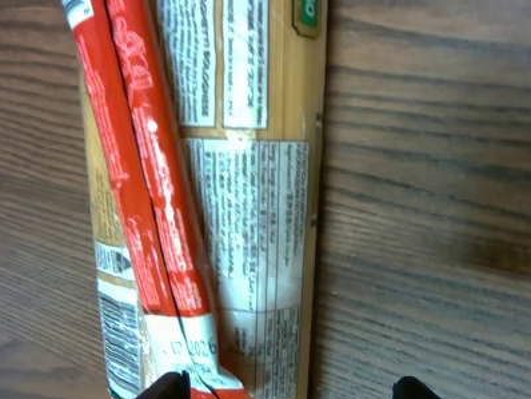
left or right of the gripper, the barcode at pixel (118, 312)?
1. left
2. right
1
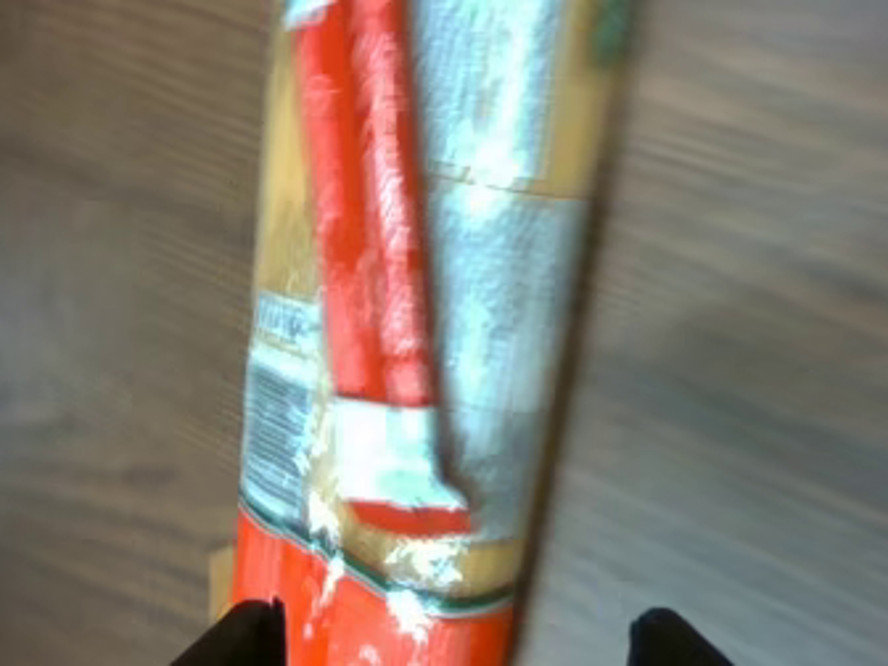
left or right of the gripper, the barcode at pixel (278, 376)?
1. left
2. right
1
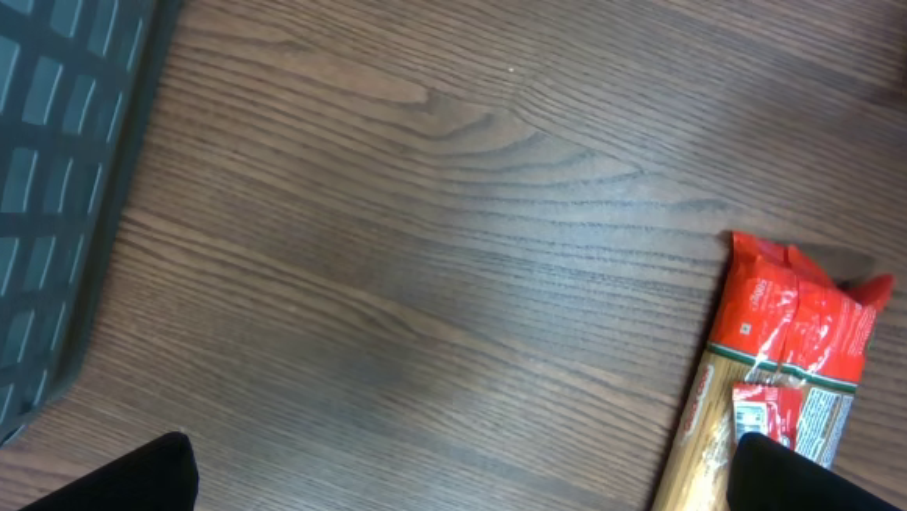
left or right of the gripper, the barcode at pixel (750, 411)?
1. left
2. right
2
